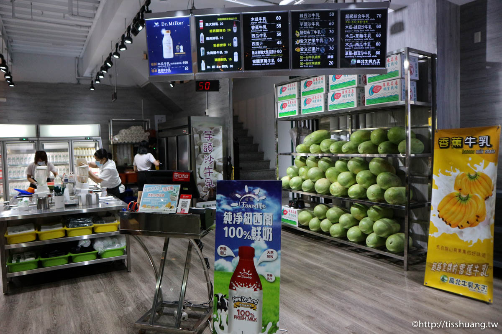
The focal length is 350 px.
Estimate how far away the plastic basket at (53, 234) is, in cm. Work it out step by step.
Edges: (37, 236), (65, 232)
Physical size ≈ 31.0 cm
Apparent size = √((65 - 37)² + (236 - 232)²) = 28 px
Distance from the camera = focal length × physical size / apparent size = 350 × 31.0 / 28 = 387.5 cm
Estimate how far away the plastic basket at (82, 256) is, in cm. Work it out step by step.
Edges: (71, 258), (97, 255)
Physical size ≈ 30.4 cm
Apparent size = √((97 - 71)² + (258 - 255)²) = 26 px
Distance from the camera = focal length × physical size / apparent size = 350 × 30.4 / 26 = 409.2 cm
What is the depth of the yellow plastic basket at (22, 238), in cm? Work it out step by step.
Edges: (6, 239), (36, 235)
Physical size ≈ 32.9 cm
Apparent size = √((36 - 6)² + (239 - 235)²) = 30 px
Distance from the camera = focal length × physical size / apparent size = 350 × 32.9 / 30 = 383.8 cm
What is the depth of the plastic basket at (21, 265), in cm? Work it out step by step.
Edges: (7, 267), (38, 263)
Physical size ≈ 33.1 cm
Apparent size = √((38 - 7)² + (267 - 263)²) = 31 px
Distance from the camera = focal length × physical size / apparent size = 350 × 33.1 / 31 = 373.7 cm
